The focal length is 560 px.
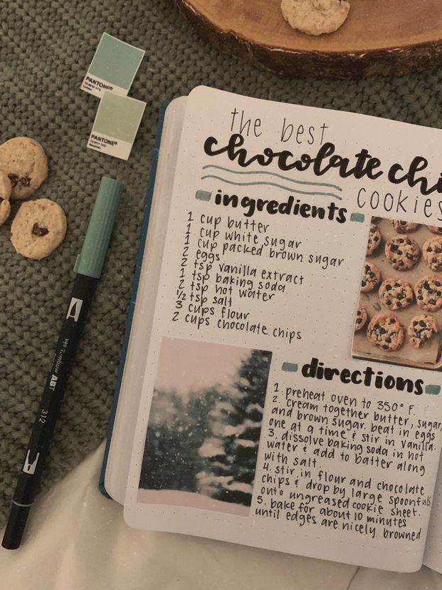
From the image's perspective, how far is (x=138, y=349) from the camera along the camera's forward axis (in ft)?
1.31

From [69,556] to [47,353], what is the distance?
5.7 inches

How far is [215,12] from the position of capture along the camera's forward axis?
0.40 metres

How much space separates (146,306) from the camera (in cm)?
40

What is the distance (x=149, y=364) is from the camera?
39 centimetres

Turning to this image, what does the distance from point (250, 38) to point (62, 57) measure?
15cm

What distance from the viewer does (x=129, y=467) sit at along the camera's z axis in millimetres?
392

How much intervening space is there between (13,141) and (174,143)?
126 mm

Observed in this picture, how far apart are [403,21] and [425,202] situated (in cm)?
12

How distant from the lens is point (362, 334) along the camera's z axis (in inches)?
15.2

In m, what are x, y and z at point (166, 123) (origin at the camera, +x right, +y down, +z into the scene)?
(-0.04, -0.13, 0.42)

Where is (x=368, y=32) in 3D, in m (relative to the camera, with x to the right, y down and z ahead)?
(0.10, -0.18, 0.38)

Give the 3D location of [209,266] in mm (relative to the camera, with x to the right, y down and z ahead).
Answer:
(-8, -20, 396)

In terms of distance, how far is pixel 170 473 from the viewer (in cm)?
39

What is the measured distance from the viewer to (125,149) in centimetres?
43

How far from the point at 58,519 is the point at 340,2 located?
411mm

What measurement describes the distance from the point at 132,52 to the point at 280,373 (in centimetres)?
27

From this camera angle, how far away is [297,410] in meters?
0.39
